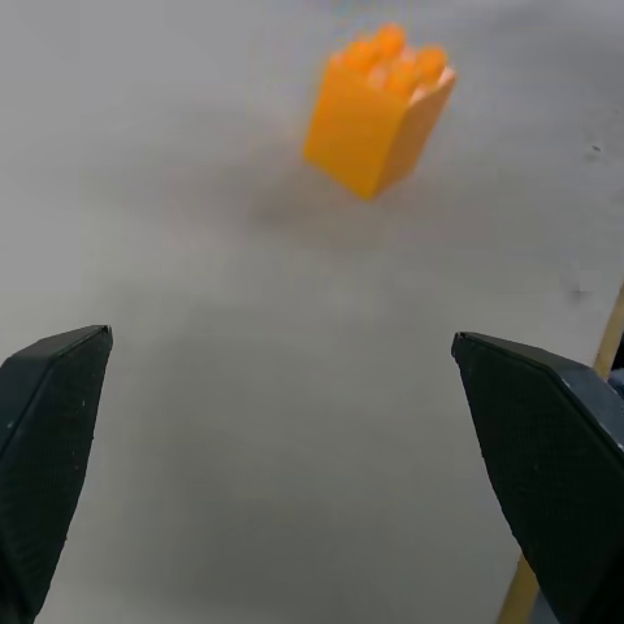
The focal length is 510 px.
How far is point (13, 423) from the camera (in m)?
0.06
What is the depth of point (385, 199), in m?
0.17
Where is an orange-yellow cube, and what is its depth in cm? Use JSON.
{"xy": [384, 94], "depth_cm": 15.8}
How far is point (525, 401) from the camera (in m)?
0.07
